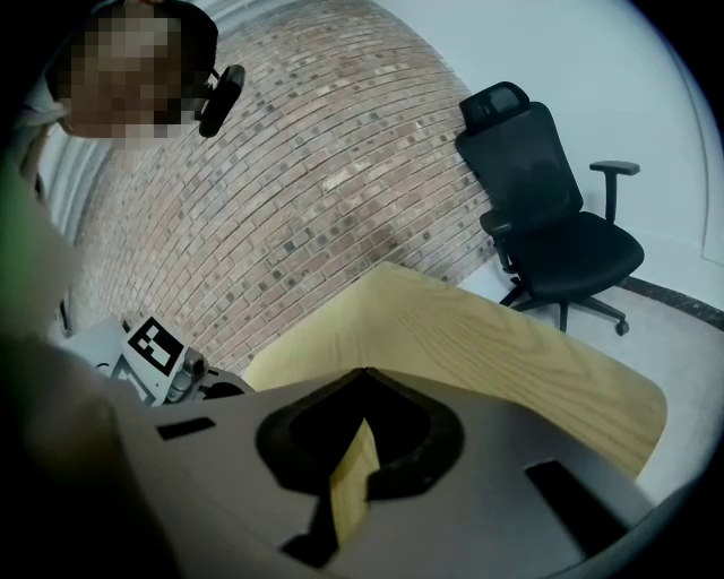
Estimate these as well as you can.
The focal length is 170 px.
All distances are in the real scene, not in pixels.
how far point (x=407, y=305) from point (x=455, y=140)
about 0.933 m
How far is point (x=408, y=134) from point (x=315, y=243)?
about 0.665 m
Distance of point (x=214, y=269) from the lens?
about 0.641 m
Quick one: depth of point (x=385, y=169)?
about 0.649 m
